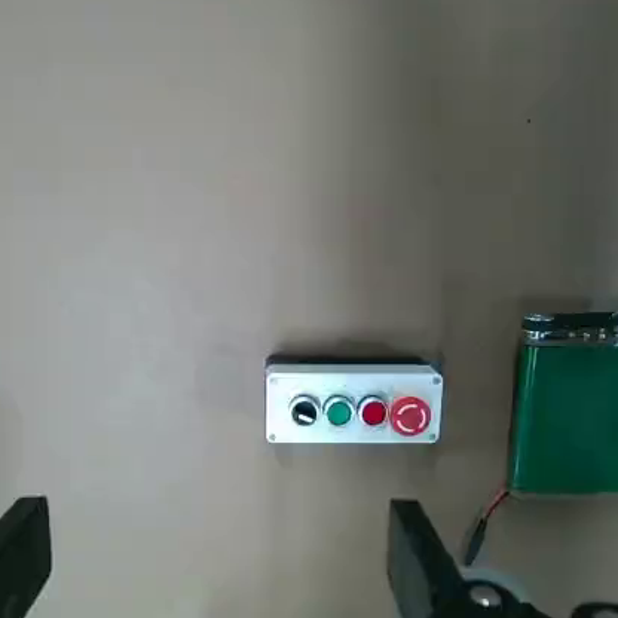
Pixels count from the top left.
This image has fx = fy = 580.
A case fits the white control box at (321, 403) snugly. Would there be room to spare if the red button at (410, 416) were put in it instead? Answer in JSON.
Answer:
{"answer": "yes"}
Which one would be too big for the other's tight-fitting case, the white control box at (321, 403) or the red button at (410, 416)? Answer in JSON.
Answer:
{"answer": "the white control box"}
